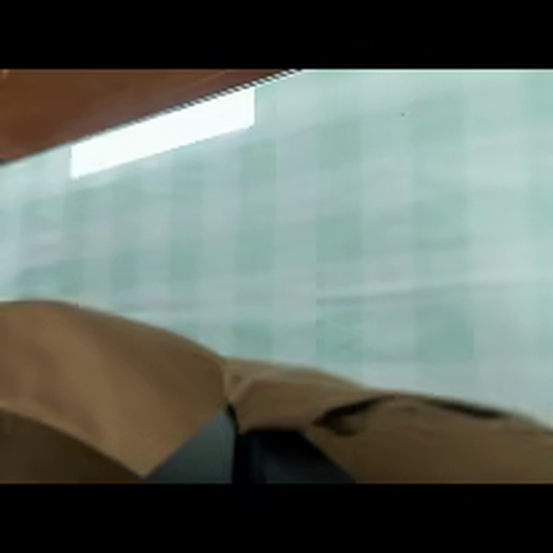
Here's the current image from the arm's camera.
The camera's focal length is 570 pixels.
Please report the distance between the lens and the spot at pixel [536, 401]. (Unit: centimetres) Tell me briefly.

35.6 centimetres from the camera.

Please tell me the depth of the spot at pixel [411, 218] as seen from the camera. (Unit: centimetres) Tell me briefly.

Looks like 42.8 centimetres.

What's the camera's distance to the spot at pixel [208, 341]? (Unit: centimetres) Tell me briefly.

50.0 centimetres, roughly.

How distant is the spot at pixel [359, 243] from the spot at pixel [403, 178]? (Unit: centimetres) Tell me briefly.

Approximately 5.9 centimetres.

how far away is the spot at pixel [359, 243] from the camera in this shot
(Unit: centimetres) Tell me briefly.

44.6 centimetres, roughly.

Depth of the spot at pixel [371, 287] from the viewer? (Unit: centimetres) Tell me briefly.

Estimated at 43.1 centimetres.

Tell me the distance from the viewpoint to the spot at pixel [359, 255]. (Unit: centimetres) Tell me briefly.

About 44.4 centimetres from the camera.

How far from the spot at pixel [411, 218] is the spot at pixel [359, 255]? (Unit: centimetres) Tell me briefly.

About 4.7 centimetres.

